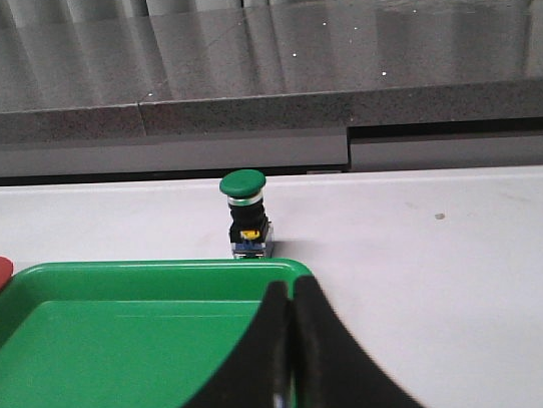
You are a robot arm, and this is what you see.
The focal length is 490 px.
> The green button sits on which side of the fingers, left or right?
Left
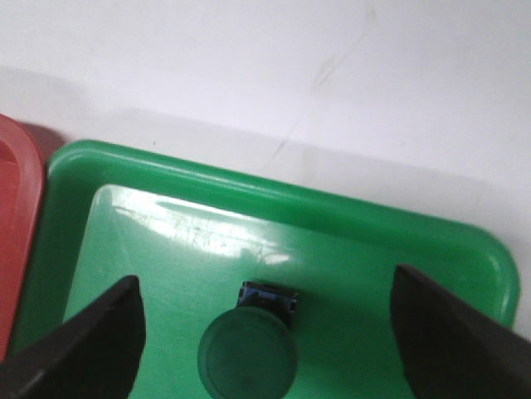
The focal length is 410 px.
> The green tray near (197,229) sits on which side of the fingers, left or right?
Left
